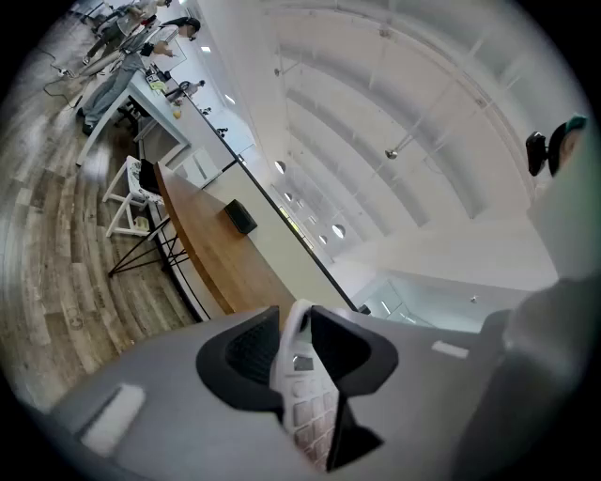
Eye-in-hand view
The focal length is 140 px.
Which one is more distant from the lens: point <389, 168> or point <246, 117>? -> point <246, 117>
Which one is more distant from the lens: point <331, 261> or point <392, 193>? -> point <331, 261>
Which one is more distant from the lens: point <390, 308> or point <320, 247>? -> point <320, 247>
I'm wondering how far point <320, 247> is from point <331, 261>. (Unit: feet) -> 2.9 feet
